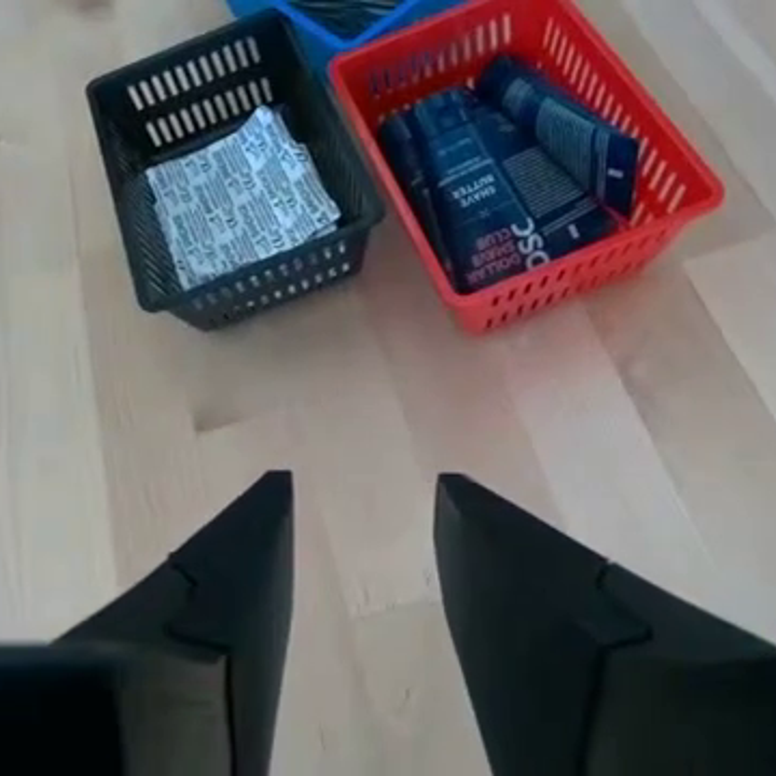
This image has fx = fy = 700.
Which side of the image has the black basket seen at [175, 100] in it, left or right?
left
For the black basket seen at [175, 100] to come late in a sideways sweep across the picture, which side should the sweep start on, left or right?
right
